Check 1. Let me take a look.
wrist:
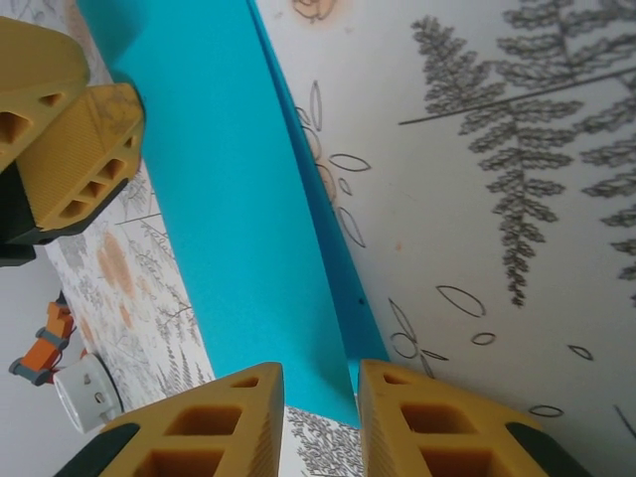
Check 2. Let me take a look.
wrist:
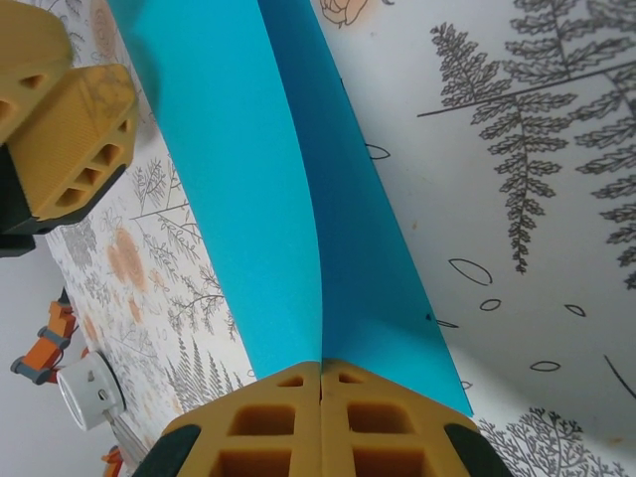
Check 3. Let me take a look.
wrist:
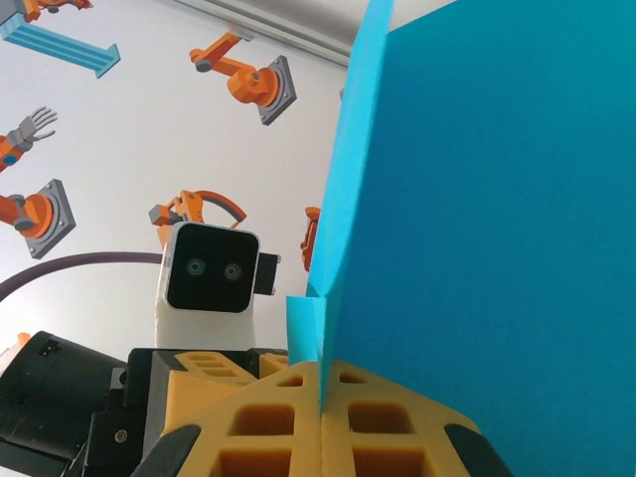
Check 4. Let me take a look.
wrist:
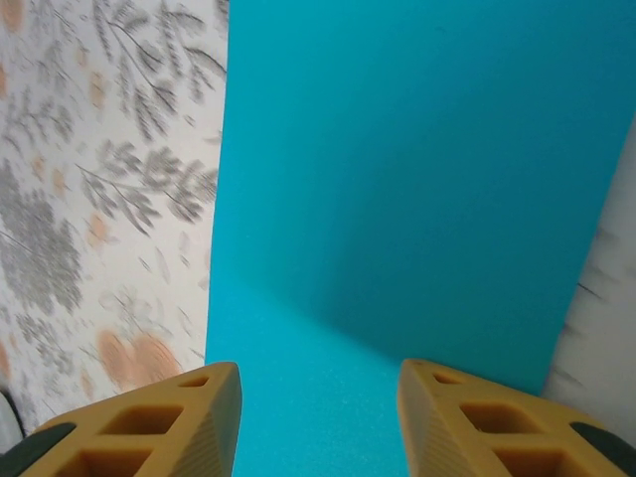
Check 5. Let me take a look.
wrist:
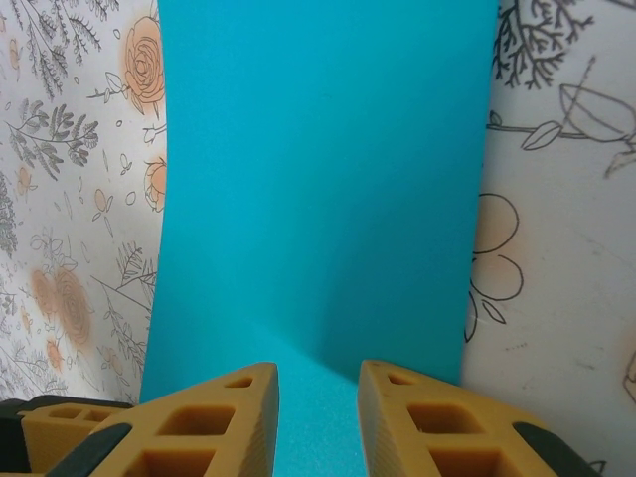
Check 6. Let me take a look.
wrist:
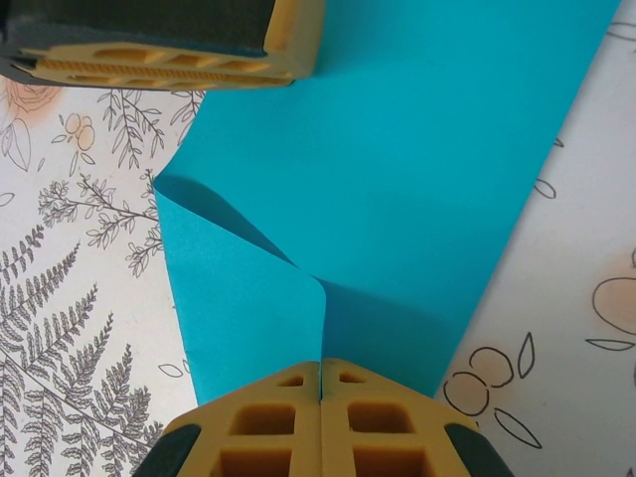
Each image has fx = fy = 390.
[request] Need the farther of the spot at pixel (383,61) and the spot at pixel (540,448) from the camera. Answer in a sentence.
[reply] Depth comparison of the spot at pixel (383,61) and the spot at pixel (540,448): the farther is the spot at pixel (383,61).
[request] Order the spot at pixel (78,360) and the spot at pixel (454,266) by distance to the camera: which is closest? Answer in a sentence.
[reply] The spot at pixel (78,360) and the spot at pixel (454,266) differ in depth, and the closer of them is the spot at pixel (454,266).
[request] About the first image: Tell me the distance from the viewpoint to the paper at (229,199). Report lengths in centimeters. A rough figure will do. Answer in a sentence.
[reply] The paper at (229,199) lies at roughly 12 cm from the camera.
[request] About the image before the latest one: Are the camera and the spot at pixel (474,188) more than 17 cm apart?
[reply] No
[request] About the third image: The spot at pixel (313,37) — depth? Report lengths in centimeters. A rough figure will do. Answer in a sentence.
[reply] The estimated depth of the spot at pixel (313,37) from the camera is 68 cm.
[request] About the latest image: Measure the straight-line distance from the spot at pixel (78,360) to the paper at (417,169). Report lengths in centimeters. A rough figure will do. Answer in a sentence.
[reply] The paper at (417,169) lies at a distance from the spot at pixel (78,360) of about 13 cm.
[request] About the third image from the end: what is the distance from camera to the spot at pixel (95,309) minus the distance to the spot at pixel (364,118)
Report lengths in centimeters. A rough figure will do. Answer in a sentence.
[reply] The spot at pixel (95,309) sits deeper in the scene than the spot at pixel (364,118), by 11 cm.
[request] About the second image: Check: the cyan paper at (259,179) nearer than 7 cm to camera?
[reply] No
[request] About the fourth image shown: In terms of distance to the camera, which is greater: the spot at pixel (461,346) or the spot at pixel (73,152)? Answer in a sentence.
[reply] When the spot at pixel (461,346) and the spot at pixel (73,152) are compared by camera distance, the farther is the spot at pixel (73,152).
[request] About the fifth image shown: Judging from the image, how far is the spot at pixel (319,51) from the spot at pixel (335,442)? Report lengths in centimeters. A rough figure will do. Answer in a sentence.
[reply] Measured point to point, the spot at pixel (319,51) and the spot at pixel (335,442) are 10 cm apart.
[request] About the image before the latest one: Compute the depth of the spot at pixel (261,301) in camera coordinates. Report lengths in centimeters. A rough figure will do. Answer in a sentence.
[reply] Relative to the camera, the spot at pixel (261,301) sits at a depth of 11 cm.
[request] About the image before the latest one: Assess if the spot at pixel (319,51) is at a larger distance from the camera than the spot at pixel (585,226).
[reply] Yes
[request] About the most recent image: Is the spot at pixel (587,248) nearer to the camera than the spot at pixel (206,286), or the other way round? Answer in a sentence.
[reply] Looking at the spot at pixel (206,286) and the spot at pixel (587,248), the camera sits closer to the spot at pixel (587,248).
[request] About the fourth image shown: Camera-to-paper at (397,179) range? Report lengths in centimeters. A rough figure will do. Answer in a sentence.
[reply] The camera is separated from the paper at (397,179) by 9 cm.
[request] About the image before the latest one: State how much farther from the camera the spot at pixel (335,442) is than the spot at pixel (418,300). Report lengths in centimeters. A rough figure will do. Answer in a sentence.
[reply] Seen from the camera, the spot at pixel (335,442) lies further off than the spot at pixel (418,300) by about 2 cm.
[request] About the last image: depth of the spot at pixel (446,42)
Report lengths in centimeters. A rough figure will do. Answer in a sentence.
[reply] From the look of it, the spot at pixel (446,42) is 9 cm from the camera.
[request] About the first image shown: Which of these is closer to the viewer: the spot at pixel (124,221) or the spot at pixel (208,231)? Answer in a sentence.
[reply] Looking at the spot at pixel (124,221) and the spot at pixel (208,231), what sits nearer the lens is the spot at pixel (208,231).
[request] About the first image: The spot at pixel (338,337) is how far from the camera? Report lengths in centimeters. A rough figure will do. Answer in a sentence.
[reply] Measured from the camera, the spot at pixel (338,337) is 10 cm away.
